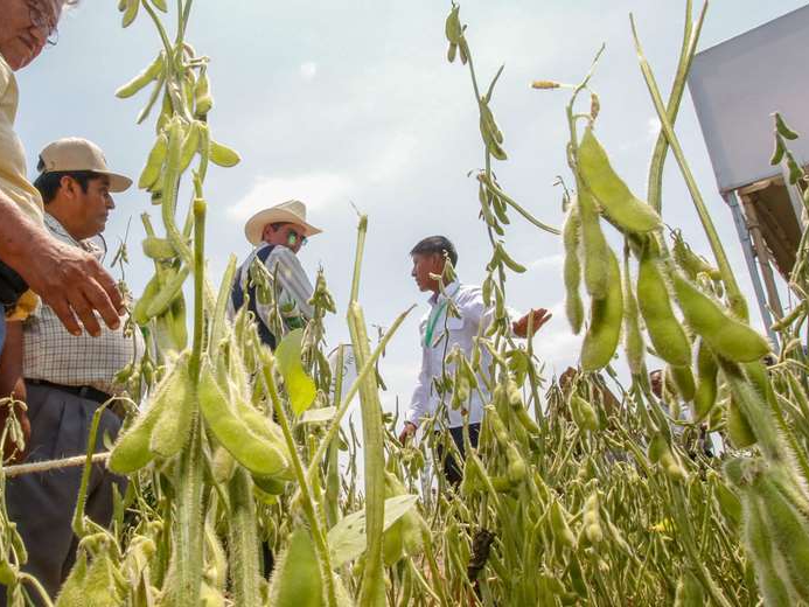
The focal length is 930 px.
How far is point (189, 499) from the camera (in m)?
1.039
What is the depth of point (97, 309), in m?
2.102
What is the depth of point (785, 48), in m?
5.781
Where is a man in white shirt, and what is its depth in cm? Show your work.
Pixel: (453, 337)
Edges: (451, 241), (453, 483)
Apparent size = sqrt((453 - 451)^2 + (483 - 241)^2) = 242 px
Actual size: about 125.7 cm
Depth = focal length * actual size / apparent size = 930 * 125.7 / 242 = 483.1 cm
